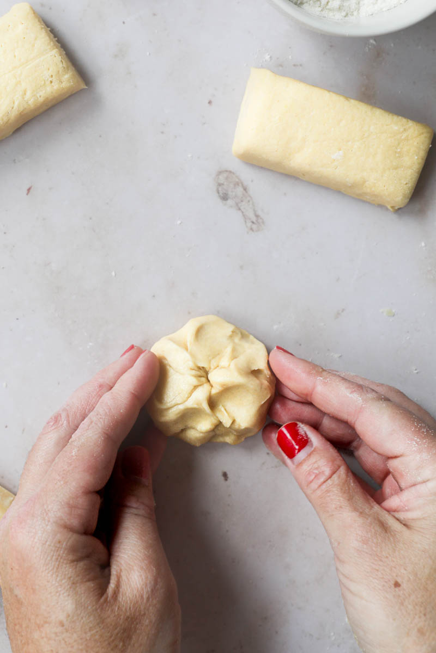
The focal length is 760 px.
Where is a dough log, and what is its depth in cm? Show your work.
Pixel: (331, 139)
Edge pixels: (240, 108), (419, 170)
Apparent size = sqrt((419 - 240)^2 + (170 - 108)^2) = 189 px
True size ≈ 8.3 cm
Distance from the camera = focal length * true size / apparent size = 760 * 8.3 / 189 = 33.4 cm
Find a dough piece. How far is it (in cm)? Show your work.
Pixel: (211, 383)
Edge pixels: (206, 441), (218, 318)
Apparent size = sqrt((218 - 206)^2 + (441 - 318)^2) = 124 px
True size ≈ 5.3 cm
Distance from the camera = focal length * true size / apparent size = 760 * 5.3 / 124 = 32.5 cm
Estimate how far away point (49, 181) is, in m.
0.35
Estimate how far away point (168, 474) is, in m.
0.35
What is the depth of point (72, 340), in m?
0.35
